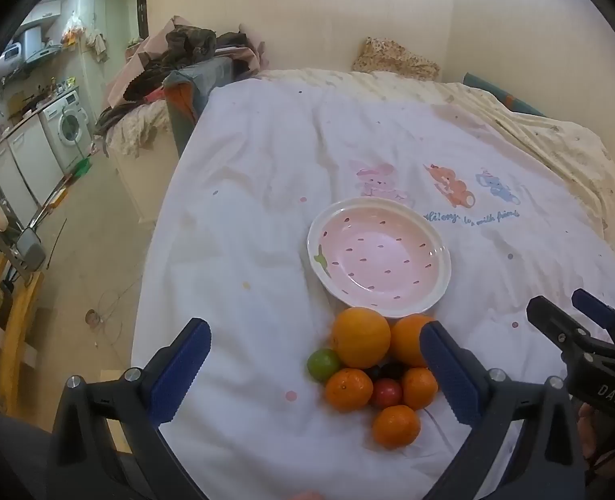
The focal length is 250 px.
how far away is pixel column 477, row 236 from the camera in this shot
A) 10.9 cm
B) 35.8 cm
C) 19.8 cm
D) 6.0 cm

B

distance from camera to pixel column 165, row 229?
A) 33.4 cm
B) 9.1 cm
C) 64.1 cm
D) 17.4 cm

A

Range to pixel column 238, row 131?
A) 45.0 cm
B) 86.6 cm

A

Which is closer: pixel column 401, row 98, pixel column 457, row 110?
A) pixel column 457, row 110
B) pixel column 401, row 98

A

From where the camera stands, is pixel column 392, row 408 or pixel column 293, row 357 closer?
A) pixel column 293, row 357
B) pixel column 392, row 408

B

Please determine how far apart pixel column 401, row 98 and pixel column 477, row 236 are.
A) 45.2 cm
B) 75.0 cm

B

